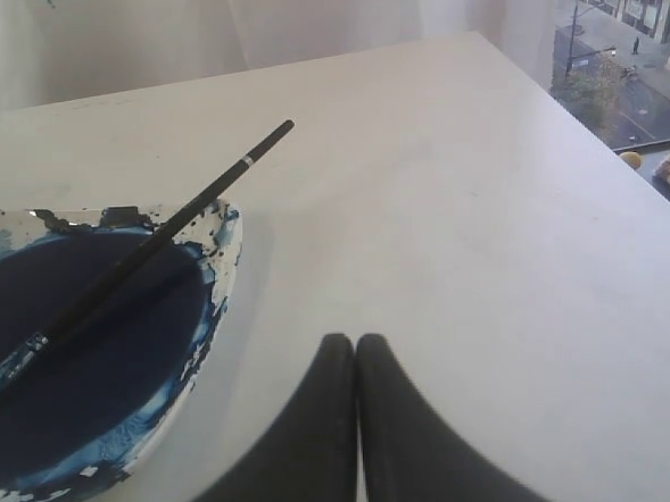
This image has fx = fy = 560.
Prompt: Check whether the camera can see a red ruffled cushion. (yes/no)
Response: No.

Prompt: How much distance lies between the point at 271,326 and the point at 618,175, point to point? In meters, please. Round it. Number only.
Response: 0.28

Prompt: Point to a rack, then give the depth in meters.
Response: Not in this picture.

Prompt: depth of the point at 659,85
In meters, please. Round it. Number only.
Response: 2.11

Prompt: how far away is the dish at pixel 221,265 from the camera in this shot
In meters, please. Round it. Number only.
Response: 0.38

